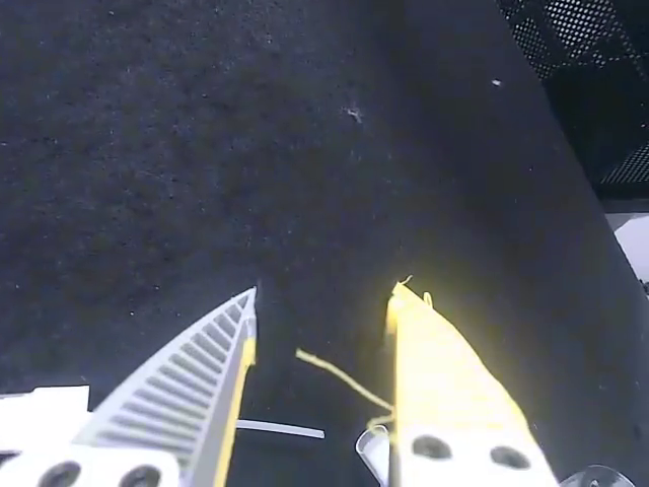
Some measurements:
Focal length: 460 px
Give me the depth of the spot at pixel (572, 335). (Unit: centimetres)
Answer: 32.0 cm
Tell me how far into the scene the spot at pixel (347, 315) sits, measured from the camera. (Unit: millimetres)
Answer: 238 mm
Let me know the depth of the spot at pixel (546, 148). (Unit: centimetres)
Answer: 36.0 cm
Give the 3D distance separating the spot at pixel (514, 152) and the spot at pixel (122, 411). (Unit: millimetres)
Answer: 328 mm
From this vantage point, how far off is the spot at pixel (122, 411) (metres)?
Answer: 0.083 m
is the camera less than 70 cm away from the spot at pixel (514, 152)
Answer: yes
